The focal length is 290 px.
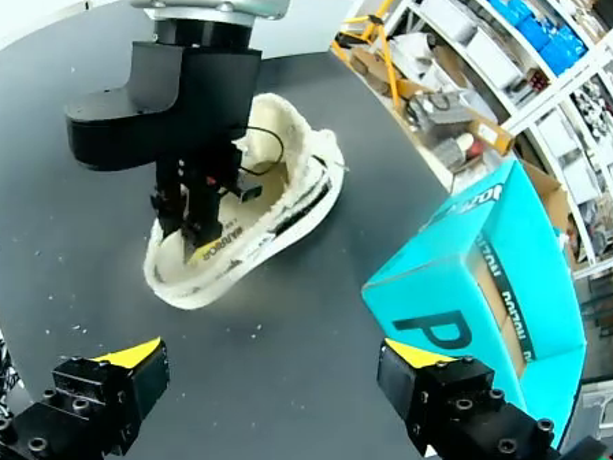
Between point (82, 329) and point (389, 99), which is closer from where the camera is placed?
point (82, 329)

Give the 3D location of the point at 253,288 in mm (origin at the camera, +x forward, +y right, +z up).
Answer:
(296, -55, -61)

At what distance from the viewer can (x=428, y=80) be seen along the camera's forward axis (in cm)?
185.0

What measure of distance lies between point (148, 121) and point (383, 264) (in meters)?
0.321

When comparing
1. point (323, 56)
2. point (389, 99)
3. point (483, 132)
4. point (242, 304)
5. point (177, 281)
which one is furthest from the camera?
point (389, 99)

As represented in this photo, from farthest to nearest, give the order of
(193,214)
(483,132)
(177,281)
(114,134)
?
(483,132)
(177,281)
(193,214)
(114,134)

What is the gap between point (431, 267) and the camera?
23.9 centimetres

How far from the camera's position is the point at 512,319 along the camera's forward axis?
0.440m

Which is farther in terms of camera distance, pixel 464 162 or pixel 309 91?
pixel 464 162

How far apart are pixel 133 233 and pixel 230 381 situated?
0.183m

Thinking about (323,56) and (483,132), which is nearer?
(323,56)

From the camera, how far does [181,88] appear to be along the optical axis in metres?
0.125

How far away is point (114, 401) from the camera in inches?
2.32

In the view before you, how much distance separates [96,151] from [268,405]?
271 mm

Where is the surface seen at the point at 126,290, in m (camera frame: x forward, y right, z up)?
(0.242, -0.177, -0.059)

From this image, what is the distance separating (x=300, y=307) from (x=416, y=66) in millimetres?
2400

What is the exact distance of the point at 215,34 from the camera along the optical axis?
0.413 feet

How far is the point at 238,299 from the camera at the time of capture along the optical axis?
285mm

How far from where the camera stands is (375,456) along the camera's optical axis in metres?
0.271

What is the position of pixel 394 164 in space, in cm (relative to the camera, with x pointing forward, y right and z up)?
(45.6, 14.7, 10.8)

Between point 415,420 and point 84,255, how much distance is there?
0.312 m

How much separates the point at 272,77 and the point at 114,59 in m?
0.271

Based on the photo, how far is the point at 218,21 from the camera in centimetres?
11.8
